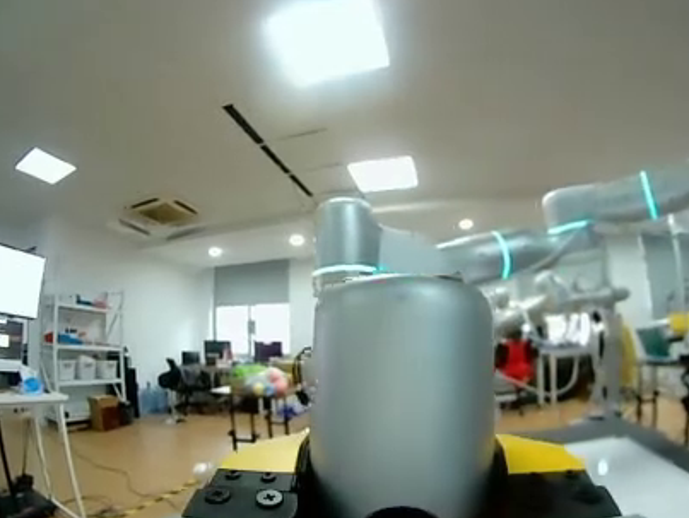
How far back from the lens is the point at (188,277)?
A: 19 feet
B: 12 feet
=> A
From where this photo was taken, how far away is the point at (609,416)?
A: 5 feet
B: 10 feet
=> A
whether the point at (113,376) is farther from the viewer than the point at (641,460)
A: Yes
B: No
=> A
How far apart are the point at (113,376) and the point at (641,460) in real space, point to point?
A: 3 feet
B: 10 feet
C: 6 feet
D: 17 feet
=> D
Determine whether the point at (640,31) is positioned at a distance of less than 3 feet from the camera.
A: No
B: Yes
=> A
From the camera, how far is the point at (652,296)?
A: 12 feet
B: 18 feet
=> A
